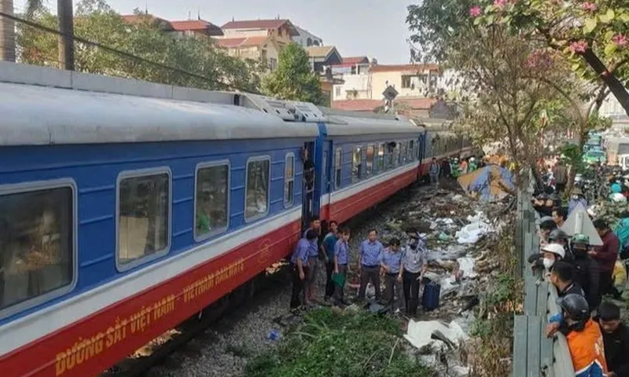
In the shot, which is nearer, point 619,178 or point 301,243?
point 301,243

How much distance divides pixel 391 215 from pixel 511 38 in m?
9.14

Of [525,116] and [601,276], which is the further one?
[525,116]

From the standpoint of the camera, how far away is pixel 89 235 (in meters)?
5.28

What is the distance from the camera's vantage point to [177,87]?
8141 mm

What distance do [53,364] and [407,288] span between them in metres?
6.68

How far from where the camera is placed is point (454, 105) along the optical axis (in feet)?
56.9

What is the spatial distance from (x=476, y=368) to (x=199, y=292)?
3091 mm

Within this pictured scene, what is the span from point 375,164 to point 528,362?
1414cm

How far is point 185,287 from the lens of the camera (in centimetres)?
711

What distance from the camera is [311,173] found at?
1235cm

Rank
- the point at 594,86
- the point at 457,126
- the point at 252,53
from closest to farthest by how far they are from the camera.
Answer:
the point at 594,86 → the point at 457,126 → the point at 252,53

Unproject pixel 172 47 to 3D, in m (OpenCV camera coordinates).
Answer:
(-6.03, -6.00, 28.86)

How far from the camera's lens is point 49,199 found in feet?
15.9

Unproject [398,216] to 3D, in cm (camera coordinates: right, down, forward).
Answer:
(257, 86, 2081)

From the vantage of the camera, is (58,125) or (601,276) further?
(601,276)

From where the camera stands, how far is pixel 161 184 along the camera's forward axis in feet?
21.6

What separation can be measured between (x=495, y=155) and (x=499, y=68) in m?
6.22

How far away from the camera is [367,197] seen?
17.6 m

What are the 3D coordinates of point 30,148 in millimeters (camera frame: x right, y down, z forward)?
(-1888, -264, 4512)

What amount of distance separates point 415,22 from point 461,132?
3.80m

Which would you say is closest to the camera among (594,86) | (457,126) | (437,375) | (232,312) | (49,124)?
(49,124)

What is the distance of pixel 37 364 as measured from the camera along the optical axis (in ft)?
15.3
